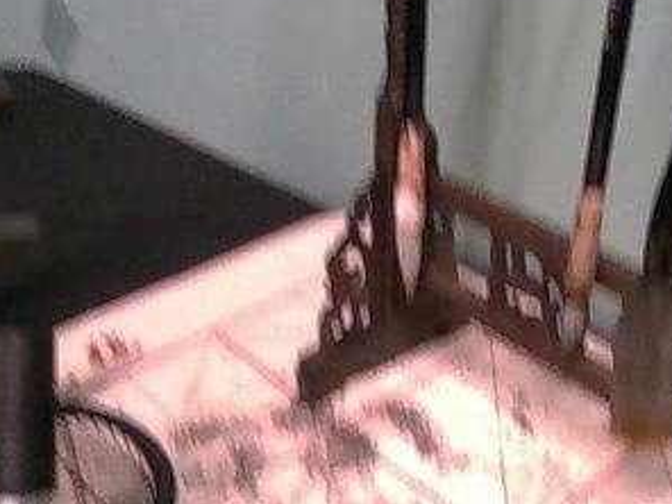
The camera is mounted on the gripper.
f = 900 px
distance from camera to the surface at (332, 19)?

62.5 cm

Relative to the camera, is the surface at (139, 255) farther off than the surface at (543, 398)?

yep

Check whether the surface at (253, 155) lies at a greater depth than the surface at (482, 1).

yep

Estimate how far from the lens the surface at (314, 173) is.

71.8 cm

Estimate the camera's range to the surface at (255, 105).

73.5 cm

how far away is the surface at (253, 155) from the surface at (332, 19)

17.8 cm

